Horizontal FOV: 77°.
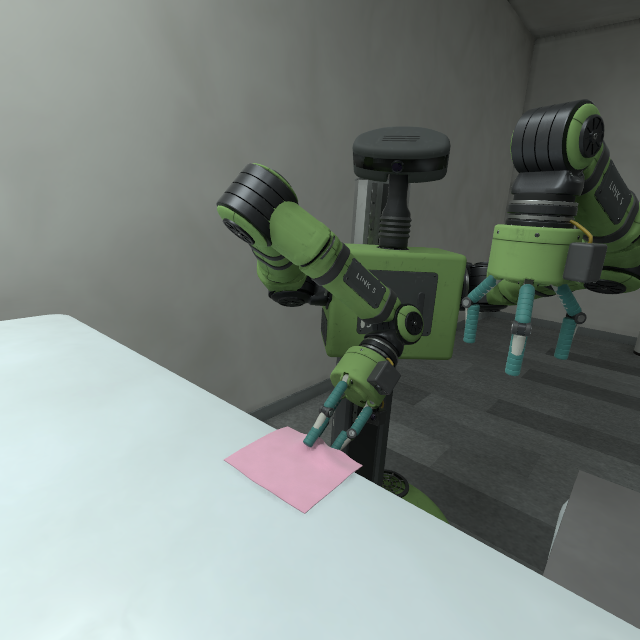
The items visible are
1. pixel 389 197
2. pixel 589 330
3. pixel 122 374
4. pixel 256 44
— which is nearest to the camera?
pixel 122 374

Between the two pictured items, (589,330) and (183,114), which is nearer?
(183,114)

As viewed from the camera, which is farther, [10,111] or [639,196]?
[639,196]

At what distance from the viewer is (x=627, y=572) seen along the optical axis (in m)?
0.507

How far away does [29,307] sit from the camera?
3.860ft

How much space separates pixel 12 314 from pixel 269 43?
136.5 centimetres

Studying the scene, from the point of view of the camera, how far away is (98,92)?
1193mm

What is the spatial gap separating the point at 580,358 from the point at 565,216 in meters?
3.498

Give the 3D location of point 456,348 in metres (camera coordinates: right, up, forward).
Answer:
(1.146, -0.239, 3.366)

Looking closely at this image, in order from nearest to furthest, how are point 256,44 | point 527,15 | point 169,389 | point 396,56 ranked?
1. point 169,389
2. point 256,44
3. point 396,56
4. point 527,15

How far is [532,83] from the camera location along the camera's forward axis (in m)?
3.927

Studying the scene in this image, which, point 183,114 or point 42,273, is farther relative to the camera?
point 183,114

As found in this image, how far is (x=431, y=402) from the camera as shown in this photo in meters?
2.362

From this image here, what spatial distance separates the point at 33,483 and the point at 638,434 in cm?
266.1

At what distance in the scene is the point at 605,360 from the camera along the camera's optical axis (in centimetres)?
328.0

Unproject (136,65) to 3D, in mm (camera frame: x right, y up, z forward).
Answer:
(-575, 797, 1256)

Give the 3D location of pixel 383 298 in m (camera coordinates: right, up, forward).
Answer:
(0.094, 0.032, 0.592)

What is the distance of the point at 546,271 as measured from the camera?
1.277 feet

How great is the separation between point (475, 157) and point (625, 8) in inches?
63.56

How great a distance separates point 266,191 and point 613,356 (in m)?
3.883

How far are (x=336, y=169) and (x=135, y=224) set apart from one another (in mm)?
1107

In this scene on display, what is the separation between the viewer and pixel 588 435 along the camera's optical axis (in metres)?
2.092

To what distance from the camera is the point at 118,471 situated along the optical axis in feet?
1.525
